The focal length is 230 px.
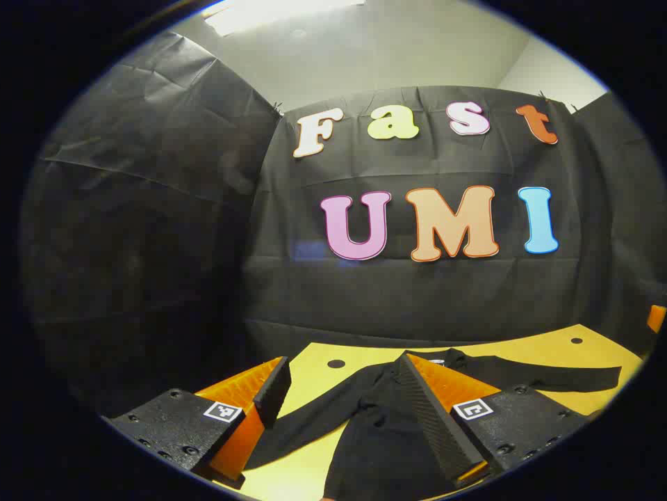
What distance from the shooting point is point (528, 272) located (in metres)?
0.538

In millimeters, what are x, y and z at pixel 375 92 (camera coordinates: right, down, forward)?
(189, -876, 790)

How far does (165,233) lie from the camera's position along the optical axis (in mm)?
506

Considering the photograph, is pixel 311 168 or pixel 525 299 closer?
pixel 525 299

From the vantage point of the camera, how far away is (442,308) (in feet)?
2.234

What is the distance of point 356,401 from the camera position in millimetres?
356

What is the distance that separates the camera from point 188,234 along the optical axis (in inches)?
23.93

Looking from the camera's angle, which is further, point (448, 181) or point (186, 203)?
point (448, 181)

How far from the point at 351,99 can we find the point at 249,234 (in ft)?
2.989

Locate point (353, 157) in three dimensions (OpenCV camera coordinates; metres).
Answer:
(0.082, -0.443, 0.845)

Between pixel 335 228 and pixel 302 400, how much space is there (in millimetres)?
696

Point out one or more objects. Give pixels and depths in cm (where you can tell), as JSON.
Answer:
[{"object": "garment", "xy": [387, 417], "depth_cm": 28.8}, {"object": "yellow bench", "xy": [561, 351]}]

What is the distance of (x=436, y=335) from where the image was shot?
684 mm

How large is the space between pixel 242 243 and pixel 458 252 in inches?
34.60

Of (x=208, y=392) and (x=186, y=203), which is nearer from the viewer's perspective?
(x=208, y=392)

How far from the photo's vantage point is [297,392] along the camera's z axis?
0.406 m

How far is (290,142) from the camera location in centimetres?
99.7

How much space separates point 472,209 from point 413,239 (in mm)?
249
